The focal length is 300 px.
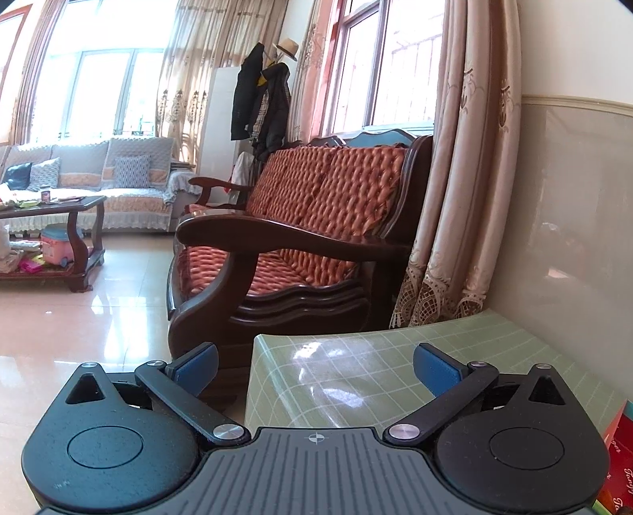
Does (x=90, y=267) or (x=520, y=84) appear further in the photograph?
(x=90, y=267)

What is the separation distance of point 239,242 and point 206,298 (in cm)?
14.7

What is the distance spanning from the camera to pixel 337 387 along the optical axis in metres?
0.288

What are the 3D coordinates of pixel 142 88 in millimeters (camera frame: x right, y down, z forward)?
(-1863, -1847, 2443)

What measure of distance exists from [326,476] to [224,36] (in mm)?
3754

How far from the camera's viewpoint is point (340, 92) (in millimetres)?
1623

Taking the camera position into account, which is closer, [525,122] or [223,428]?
[223,428]

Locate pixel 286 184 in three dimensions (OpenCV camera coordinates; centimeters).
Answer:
(-15.2, -36.7, 147.6)

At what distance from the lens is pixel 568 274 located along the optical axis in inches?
17.73

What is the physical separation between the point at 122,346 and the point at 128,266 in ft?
2.589

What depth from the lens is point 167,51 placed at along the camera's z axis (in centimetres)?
240.2

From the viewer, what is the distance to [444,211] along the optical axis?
0.602 metres

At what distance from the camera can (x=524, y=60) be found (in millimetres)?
504

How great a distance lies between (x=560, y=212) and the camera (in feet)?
1.545

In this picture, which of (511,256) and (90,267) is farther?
(90,267)

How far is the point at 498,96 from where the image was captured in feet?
1.708

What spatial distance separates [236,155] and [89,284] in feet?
5.835

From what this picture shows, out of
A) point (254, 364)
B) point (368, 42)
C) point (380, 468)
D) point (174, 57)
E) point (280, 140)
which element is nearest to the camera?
point (380, 468)

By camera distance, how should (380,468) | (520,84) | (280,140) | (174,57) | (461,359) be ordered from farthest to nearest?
(174,57) > (280,140) > (520,84) > (461,359) > (380,468)

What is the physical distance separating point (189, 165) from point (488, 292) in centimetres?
289.6

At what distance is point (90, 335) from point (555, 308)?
4.677 feet

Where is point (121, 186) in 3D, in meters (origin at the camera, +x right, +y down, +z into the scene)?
(-1.744, -0.658, 2.220)

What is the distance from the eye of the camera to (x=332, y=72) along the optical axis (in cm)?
164.4
